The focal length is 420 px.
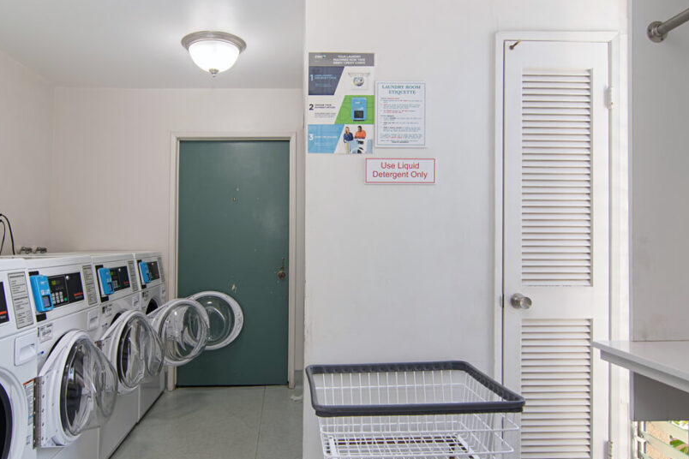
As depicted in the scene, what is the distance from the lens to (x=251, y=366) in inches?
134

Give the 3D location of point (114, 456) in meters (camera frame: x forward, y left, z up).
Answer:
(2.23, 1.32, -1.30)

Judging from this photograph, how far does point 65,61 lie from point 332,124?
2.26 metres

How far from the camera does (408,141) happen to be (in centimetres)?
181

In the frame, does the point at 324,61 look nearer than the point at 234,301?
Yes

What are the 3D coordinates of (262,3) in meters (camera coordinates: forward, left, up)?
(2.22, 0.44, 1.20)

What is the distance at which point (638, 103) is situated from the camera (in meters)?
1.21

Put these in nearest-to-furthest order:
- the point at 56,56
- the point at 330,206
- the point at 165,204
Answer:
the point at 330,206 < the point at 56,56 < the point at 165,204

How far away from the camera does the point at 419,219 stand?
1817 mm

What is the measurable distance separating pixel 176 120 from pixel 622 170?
3.01 meters

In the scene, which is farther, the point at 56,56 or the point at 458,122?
the point at 56,56

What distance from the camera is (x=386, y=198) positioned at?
1802 mm

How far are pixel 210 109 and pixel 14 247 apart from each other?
1.76m

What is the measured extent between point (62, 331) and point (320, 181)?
123 cm

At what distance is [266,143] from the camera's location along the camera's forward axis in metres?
3.46

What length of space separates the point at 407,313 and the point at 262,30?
186cm

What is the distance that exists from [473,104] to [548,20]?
1.60ft

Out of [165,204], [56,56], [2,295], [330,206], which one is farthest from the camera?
[165,204]

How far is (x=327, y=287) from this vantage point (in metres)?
1.77

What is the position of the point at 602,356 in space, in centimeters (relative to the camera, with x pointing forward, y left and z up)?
(112, -66, -33)

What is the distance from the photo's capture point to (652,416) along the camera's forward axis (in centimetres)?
111

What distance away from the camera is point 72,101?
10.5 ft
